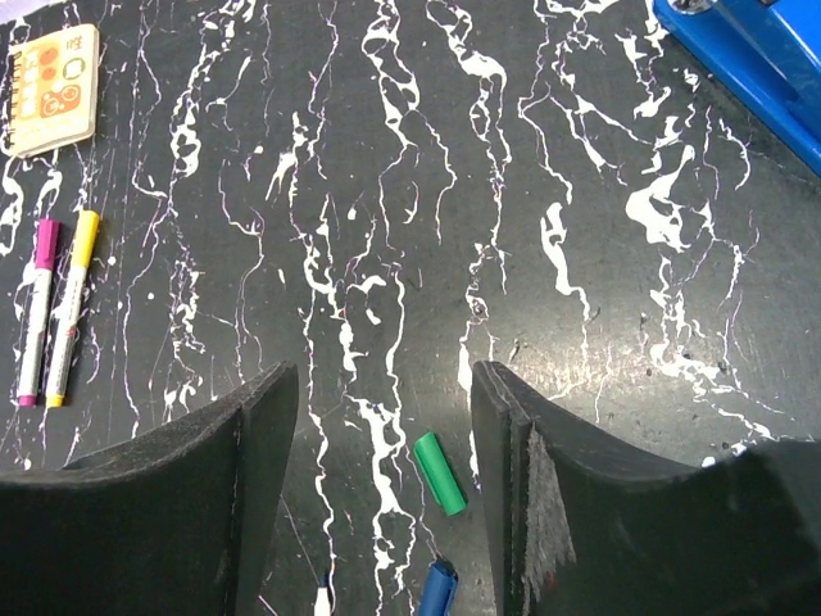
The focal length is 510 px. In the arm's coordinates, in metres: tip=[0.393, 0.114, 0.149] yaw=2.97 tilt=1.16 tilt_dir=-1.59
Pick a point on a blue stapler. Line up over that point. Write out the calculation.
Blue stapler: at (760, 45)
Where the gripper would land: (470, 401)
Offset right in the image ≈ 0.153 m
Offset up in the image ≈ 0.160 m
Image right, in the arm's axes = (cos(yaw), sin(yaw)) = (cos(2.97), sin(2.97)) = (-0.985, 0.171)
Image up, in the arm's axes = (-sin(yaw), cos(yaw)) = (-0.171, -0.985)
Move = offset right × image right + offset up × image up = 0.153 × (-0.985, 0.171) + 0.160 × (-0.171, -0.985) = (-0.178, -0.131) m
Goal = tip + move = (0.393, 0.114) + (-0.178, -0.131) = (0.215, -0.017) m
Distance to move = √((-0.178)² + (-0.131)²) = 0.221 m
Already lined up (within 0.02 m)? 0.221 ≥ 0.02, so no
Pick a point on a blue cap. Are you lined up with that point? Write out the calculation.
Blue cap: at (440, 587)
Where the gripper would land: (470, 401)
Offset right in the image ≈ -0.016 m
Offset up in the image ≈ -0.090 m
Image right, in the arm's axes = (cos(yaw), sin(yaw)) = (cos(2.97), sin(2.97)) = (-0.985, 0.171)
Image up, in the arm's axes = (-sin(yaw), cos(yaw)) = (-0.171, -0.985)
Move = offset right × image right + offset up × image up = -0.016 × (-0.985, 0.171) + (-0.090) × (-0.171, -0.985) = (0.031, 0.086) m
Goal = tip + move = (0.393, 0.114) + (0.031, 0.086) = (0.424, 0.200) m
Distance to move = √(0.031² + 0.086²) = 0.091 m
Lined up (within 0.02 m)? 0.091 ≥ 0.02, so no
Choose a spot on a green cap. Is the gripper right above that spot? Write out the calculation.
Green cap: at (431, 461)
Where the gripper would land: (470, 401)
Offset right in the image ≈ -0.019 m
Offset up in the image ≈ -0.031 m
Image right, in the arm's axes = (cos(yaw), sin(yaw)) = (cos(2.97), sin(2.97)) = (-0.985, 0.171)
Image up, in the arm's axes = (-sin(yaw), cos(yaw)) = (-0.171, -0.985)
Move = offset right × image right + offset up × image up = -0.019 × (-0.985, 0.171) + (-0.031) × (-0.171, -0.985) = (0.024, 0.027) m
Goal = tip + move = (0.393, 0.114) + (0.024, 0.027) = (0.417, 0.141) m
Distance to move = √(0.024² + 0.027²) = 0.036 m
Lined up (within 0.02 m)? 0.036 ≥ 0.02, so no
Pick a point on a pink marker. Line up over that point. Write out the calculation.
Pink marker: at (46, 227)
Where the gripper would land: (470, 401)
Offset right in the image ≈ -0.313 m
Offset up in the image ≈ 0.137 m
Image right, in the arm's axes = (cos(yaw), sin(yaw)) = (cos(2.97), sin(2.97)) = (-0.985, 0.171)
Image up, in the arm's axes = (-sin(yaw), cos(yaw)) = (-0.171, -0.985)
Move = offset right × image right + offset up × image up = -0.313 × (-0.985, 0.171) + 0.137 × (-0.171, -0.985) = (0.285, -0.188) m
Goal = tip + move = (0.393, 0.114) + (0.285, -0.188) = (0.678, -0.074) m
Distance to move = √(0.285² + (-0.188)²) = 0.341 m
Already lined up (within 0.02 m)? 0.341 ≥ 0.02, so no
